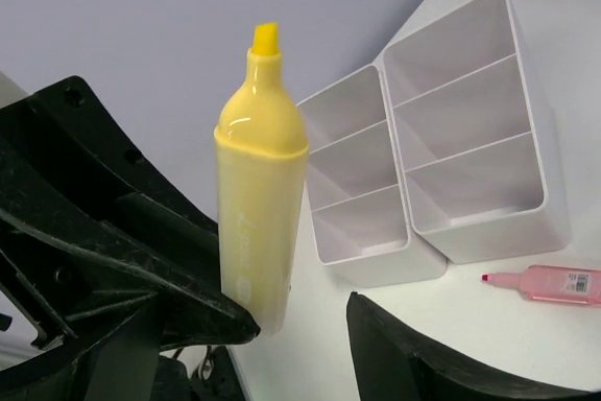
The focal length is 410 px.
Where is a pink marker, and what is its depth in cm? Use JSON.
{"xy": [555, 284], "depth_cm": 29.2}
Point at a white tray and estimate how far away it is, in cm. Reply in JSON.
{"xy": [367, 242], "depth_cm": 41.8}
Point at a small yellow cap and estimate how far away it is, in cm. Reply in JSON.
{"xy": [265, 39], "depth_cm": 8.3}
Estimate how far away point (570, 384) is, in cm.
27.4
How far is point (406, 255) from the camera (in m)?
0.336
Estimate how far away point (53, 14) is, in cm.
43.0
